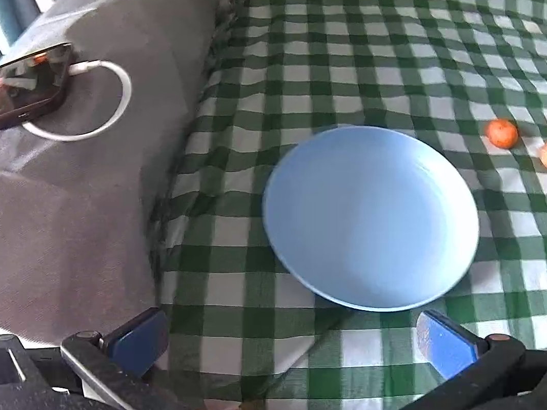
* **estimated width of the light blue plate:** 8 inches.
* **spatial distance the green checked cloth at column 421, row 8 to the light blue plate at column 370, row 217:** 17 inches.
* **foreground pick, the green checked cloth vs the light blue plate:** The light blue plate.
